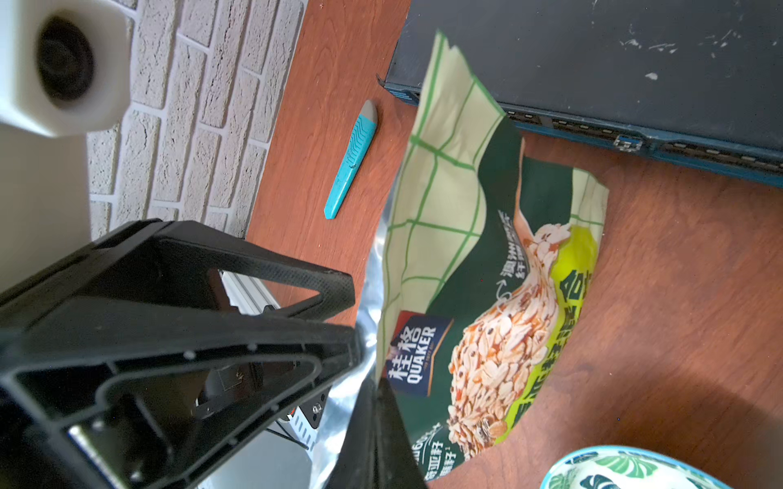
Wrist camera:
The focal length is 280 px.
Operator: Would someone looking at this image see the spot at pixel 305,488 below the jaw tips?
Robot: Yes.
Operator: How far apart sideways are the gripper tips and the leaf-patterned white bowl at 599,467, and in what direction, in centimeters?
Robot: 15.5 cm right.
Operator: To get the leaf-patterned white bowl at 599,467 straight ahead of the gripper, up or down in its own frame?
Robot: Down.
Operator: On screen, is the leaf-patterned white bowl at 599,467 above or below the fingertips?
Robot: Below.
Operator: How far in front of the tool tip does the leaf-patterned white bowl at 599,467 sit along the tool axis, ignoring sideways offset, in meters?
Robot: Approx. 0.045 m.
